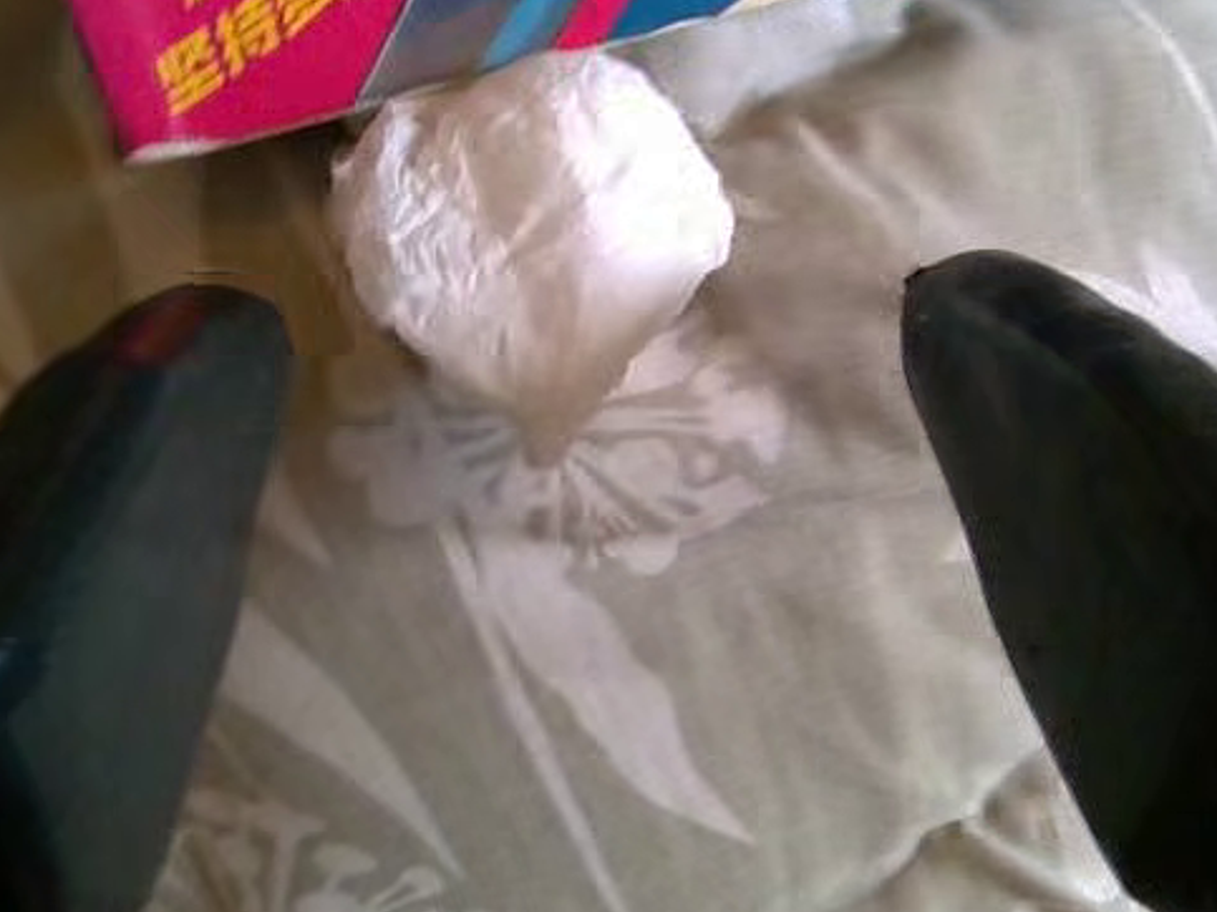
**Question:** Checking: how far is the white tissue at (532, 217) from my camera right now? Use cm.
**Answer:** 10.3

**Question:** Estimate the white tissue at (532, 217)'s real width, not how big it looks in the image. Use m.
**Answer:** 0.036

